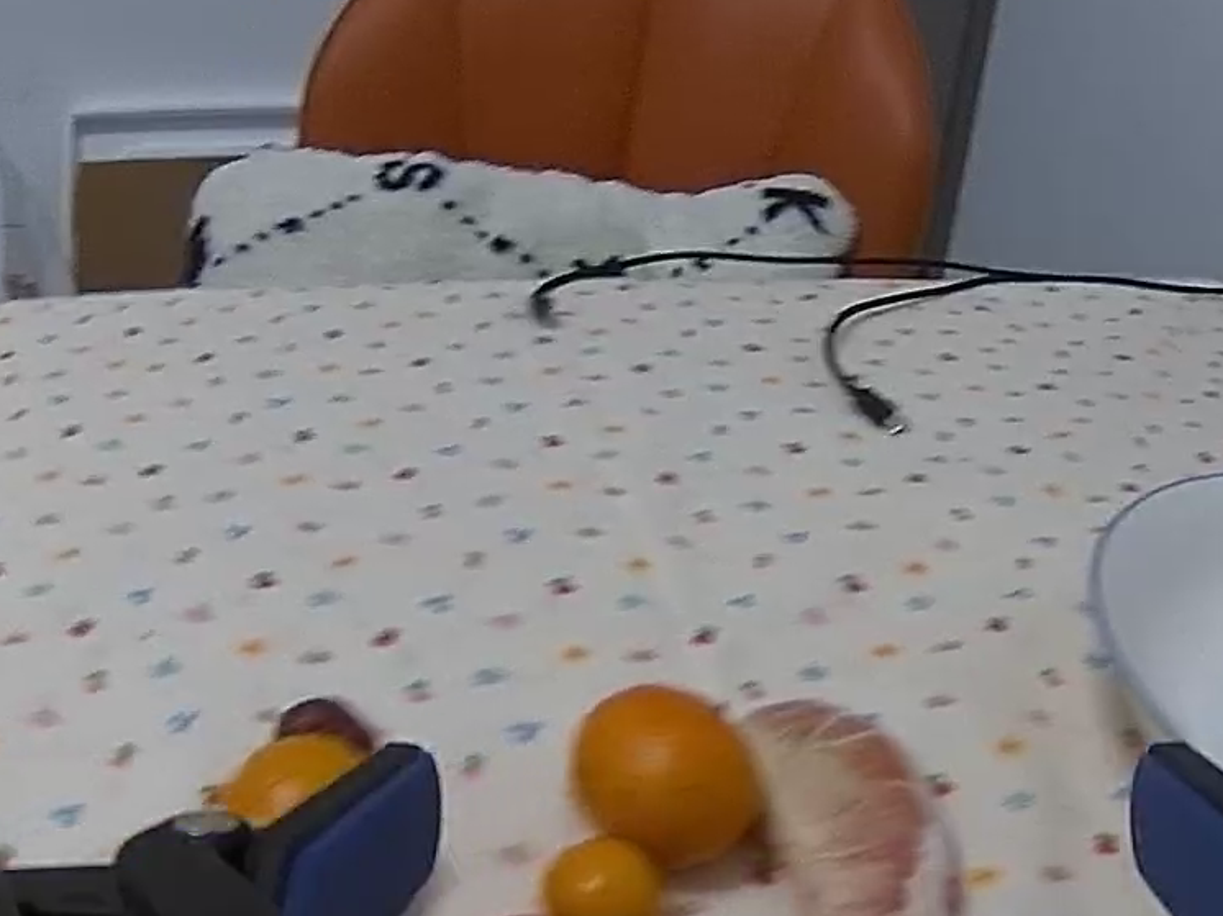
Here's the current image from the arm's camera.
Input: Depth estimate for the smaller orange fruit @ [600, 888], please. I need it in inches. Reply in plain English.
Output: The smaller orange fruit @ [600, 888] lies at roughly 9.1in from the camera.
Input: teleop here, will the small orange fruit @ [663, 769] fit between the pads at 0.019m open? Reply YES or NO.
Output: NO.
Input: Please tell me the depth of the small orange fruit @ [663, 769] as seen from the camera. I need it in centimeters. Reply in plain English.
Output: The distance between the lens and the small orange fruit @ [663, 769] is 24.8cm.
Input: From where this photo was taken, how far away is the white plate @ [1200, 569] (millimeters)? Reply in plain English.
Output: Measured from the camera, the white plate @ [1200, 569] is 371mm away.
